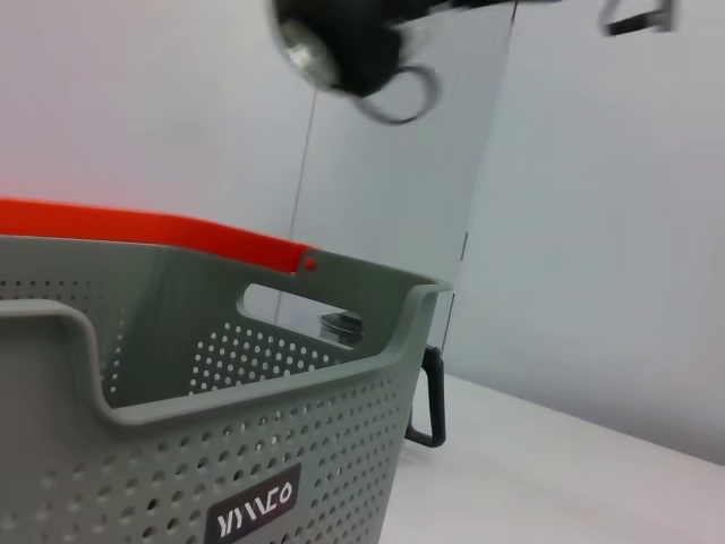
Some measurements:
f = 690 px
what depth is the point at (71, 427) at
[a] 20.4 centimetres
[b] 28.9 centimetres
[a] 20.4 centimetres
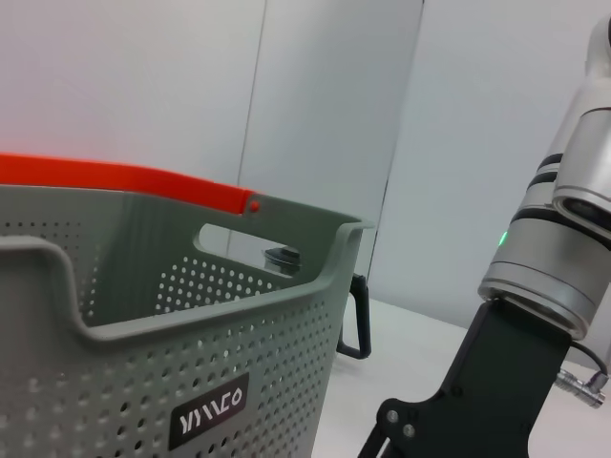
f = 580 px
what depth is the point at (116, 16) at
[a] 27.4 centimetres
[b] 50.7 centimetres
[b] 50.7 centimetres
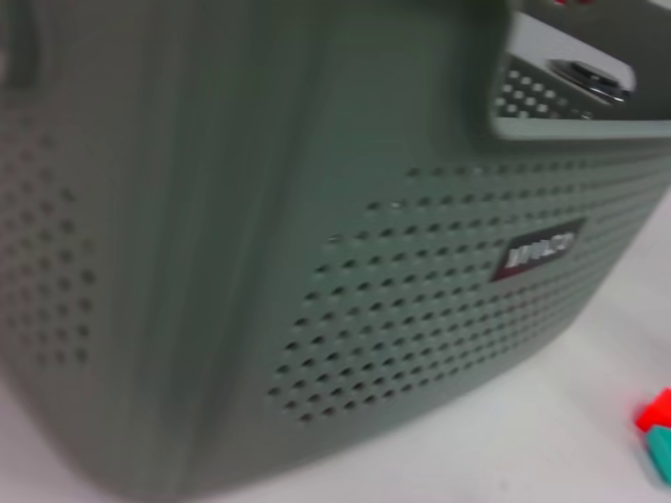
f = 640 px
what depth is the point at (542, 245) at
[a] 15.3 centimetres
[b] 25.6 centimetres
[b] 25.6 centimetres
